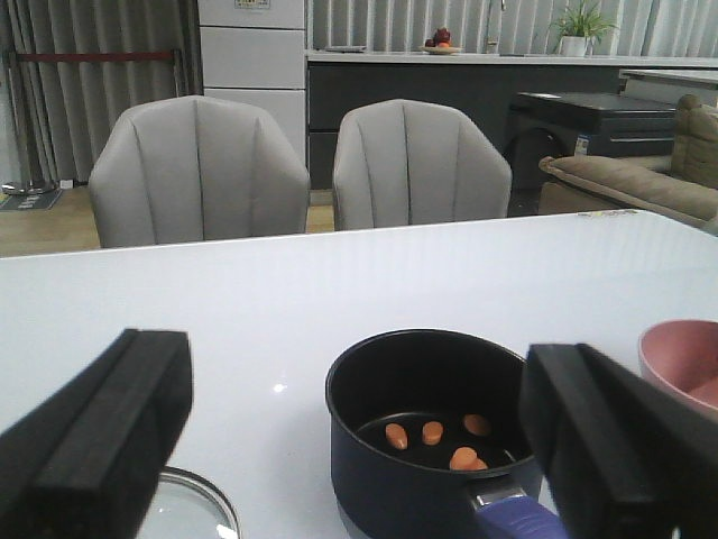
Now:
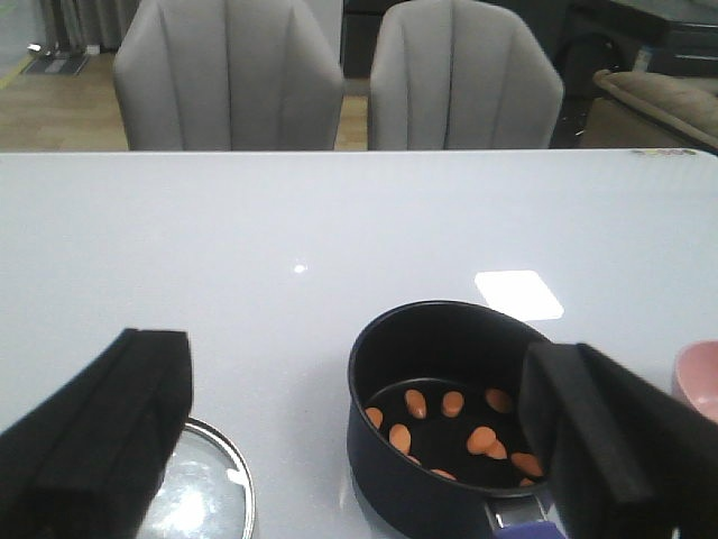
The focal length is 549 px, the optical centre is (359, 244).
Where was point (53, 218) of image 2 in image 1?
[31, 307]
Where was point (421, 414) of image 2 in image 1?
[402, 445]
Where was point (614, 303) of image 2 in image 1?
[579, 336]
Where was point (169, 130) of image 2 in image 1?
[144, 238]
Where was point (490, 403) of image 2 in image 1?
[468, 428]
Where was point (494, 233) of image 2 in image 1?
[459, 287]
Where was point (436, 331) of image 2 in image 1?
[410, 361]
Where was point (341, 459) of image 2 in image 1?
[327, 493]
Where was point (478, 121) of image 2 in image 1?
[438, 207]
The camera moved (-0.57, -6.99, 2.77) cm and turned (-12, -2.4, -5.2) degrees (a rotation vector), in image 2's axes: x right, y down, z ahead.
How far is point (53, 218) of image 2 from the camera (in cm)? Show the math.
Same point in image 1: (31, 307)
Lens distortion: small
With the camera's turn undone = (31, 307) rotated by (12, 2.4, 5.2) degrees = (61, 163)
Disparity in y = 163 - 218 = -55 px
Pixels from centre = 163 - 244 = -81 px
Depth = (focal length · move down - pixels from centre · move ahead) / disparity = (549 · (-6.99) - (-81) · 2.77) / (-55) = (-3837.51 - (-224.37)) / (-55) = -3613.14 / (-55) = 65.7 cm
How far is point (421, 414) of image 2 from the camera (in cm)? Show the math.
Same point in image 1: (402, 445)
Lens distortion: small
With the camera's turn undone = (402, 445) rotated by (12, 2.4, 5.2) degrees = (410, 327)
Disparity in y = 327 - 414 = -87 px
Pixels from centre = 327 - 244 = 83 px
Depth = (focal length · move down - pixels from centre · move ahead) / disparity = (549 · (-6.99) - 83 · 2.77) / (-87) = (-3837.51 - 229.91) / (-87) = -4067.42 / (-87) = 46.8 cm
